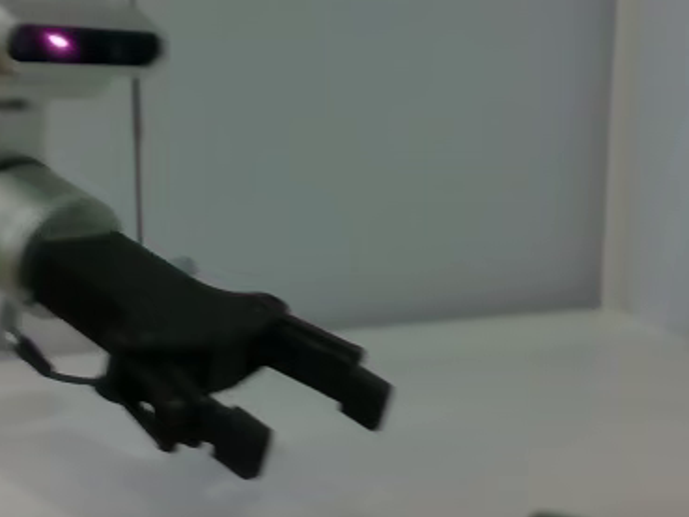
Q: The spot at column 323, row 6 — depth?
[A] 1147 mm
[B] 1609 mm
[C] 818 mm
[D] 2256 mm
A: [C]
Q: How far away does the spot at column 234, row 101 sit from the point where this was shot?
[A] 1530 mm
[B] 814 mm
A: [B]
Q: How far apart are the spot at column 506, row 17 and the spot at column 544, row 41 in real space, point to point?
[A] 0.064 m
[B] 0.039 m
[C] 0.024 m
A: [B]
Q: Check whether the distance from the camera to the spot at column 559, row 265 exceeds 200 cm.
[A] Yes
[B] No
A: [B]
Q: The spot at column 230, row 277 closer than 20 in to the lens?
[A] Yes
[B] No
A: [B]
